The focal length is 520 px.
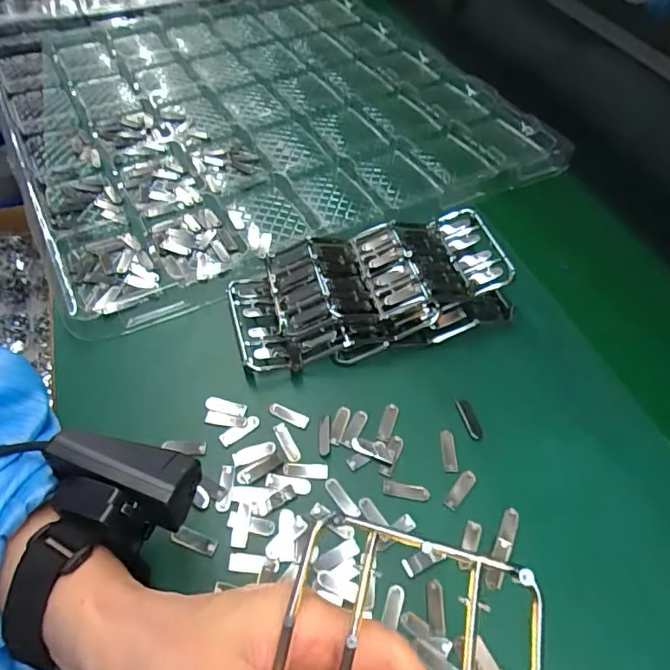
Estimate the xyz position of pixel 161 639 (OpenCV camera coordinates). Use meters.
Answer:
(-0.063, 0.109, 0.193)

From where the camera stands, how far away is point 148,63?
2.110 ft

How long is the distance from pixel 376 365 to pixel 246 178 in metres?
0.243

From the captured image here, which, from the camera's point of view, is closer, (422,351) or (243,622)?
(243,622)

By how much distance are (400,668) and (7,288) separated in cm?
97.0

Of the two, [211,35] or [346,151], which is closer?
[346,151]

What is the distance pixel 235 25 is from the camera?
0.711 metres

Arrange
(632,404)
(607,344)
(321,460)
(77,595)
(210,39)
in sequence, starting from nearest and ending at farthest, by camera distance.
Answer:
(77,595)
(321,460)
(632,404)
(607,344)
(210,39)

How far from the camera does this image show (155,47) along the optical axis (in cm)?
66.7

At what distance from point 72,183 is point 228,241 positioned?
0.176 m

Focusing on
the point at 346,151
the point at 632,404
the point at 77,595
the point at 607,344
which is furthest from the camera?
the point at 346,151

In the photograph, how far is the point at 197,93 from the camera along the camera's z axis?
59.5 cm

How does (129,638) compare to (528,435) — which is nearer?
(129,638)

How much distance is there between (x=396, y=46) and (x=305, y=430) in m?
0.574

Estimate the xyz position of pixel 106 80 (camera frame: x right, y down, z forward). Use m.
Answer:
(-0.281, -0.313, 0.616)

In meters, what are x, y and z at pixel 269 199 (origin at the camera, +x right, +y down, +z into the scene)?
(-0.063, -0.130, 0.492)

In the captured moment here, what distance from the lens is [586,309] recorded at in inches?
18.01

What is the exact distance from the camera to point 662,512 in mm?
331

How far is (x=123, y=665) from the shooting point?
0.619ft

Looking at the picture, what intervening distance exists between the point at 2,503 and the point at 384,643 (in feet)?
0.591

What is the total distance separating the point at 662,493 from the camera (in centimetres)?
33.7

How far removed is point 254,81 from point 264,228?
268 mm

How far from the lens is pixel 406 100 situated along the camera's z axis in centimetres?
61.4
